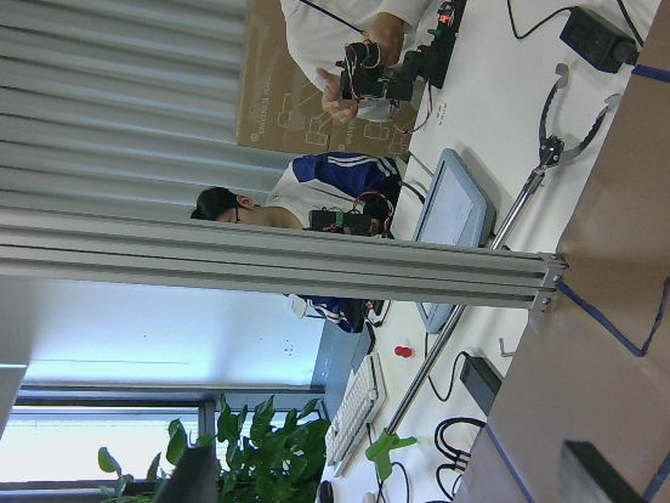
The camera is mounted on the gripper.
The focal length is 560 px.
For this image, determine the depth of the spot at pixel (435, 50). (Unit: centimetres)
around 114.2 centimetres
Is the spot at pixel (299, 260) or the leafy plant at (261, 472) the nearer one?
the spot at pixel (299, 260)
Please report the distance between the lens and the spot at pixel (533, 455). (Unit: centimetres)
around 66.8 centimetres
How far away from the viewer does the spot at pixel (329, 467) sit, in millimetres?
around 1662 millimetres
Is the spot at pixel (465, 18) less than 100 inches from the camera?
yes
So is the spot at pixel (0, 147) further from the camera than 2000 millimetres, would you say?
yes
